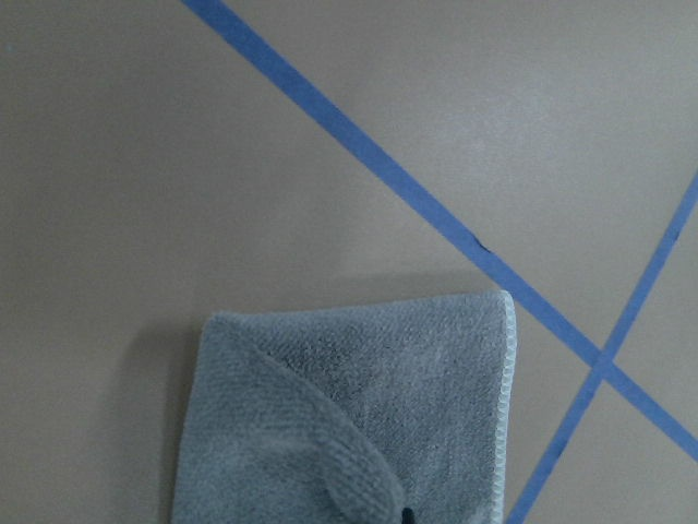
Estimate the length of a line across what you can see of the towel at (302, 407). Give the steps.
Physical size: about 13.8 cm
Edge pixels: (188, 407), (507, 407)
Apparent size = 507 - 188 = 319 px
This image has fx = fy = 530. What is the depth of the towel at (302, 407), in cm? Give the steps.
Distance = focal length * physical size / apparent size = 530 * 13.8 / 319 = 22.9 cm
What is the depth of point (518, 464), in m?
0.266
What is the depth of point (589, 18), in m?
0.274
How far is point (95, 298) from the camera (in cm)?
19.0
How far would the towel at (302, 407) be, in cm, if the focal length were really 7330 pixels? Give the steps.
Distance = focal length * physical size / apparent size = 7330 * 13.8 / 319 = 317.1 cm
